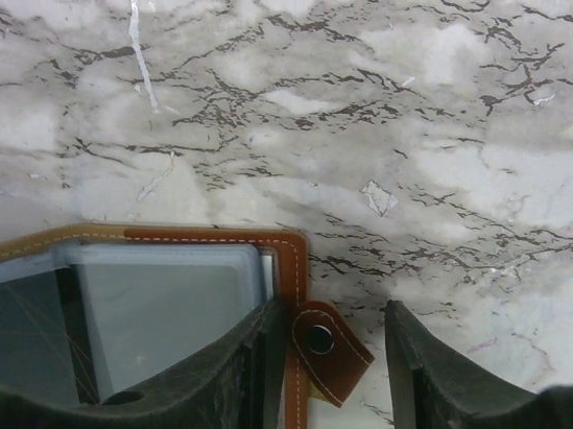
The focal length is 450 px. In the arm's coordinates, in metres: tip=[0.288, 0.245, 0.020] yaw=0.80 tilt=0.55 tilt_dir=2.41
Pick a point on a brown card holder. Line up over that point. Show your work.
Brown card holder: at (333, 370)
Going straight down, the gripper lands at: (335, 303)
Gap right in the picture: about -0.001 m
Gap up in the picture: about -0.025 m
Picture right, in the arm's axes = (cos(yaw), sin(yaw)) = (cos(0.80), sin(0.80)) = (0.697, 0.717)
Picture up, in the arm's axes = (-sin(yaw), cos(yaw)) = (-0.717, 0.697)
Move = gap right * picture right + gap up * picture up = -0.001 * (0.697, 0.717) + (-0.025) * (-0.717, 0.697) = (0.017, -0.018) m
Target = tip + move = (0.288, 0.245) + (0.017, -0.018) = (0.305, 0.227) m
Length of the move = sqrt(0.017^2 + (-0.018)^2) = 0.025 m
Lined up already (within 0.02 m)? 0.025 >= 0.02, so no
